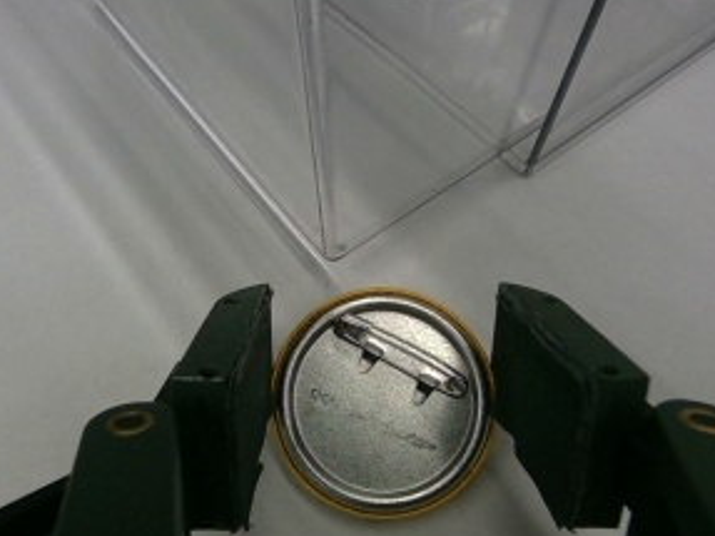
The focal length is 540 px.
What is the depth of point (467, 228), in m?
0.14
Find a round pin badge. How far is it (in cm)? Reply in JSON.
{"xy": [384, 402], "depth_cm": 9.4}
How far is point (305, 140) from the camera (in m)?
0.15
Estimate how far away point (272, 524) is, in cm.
10.4
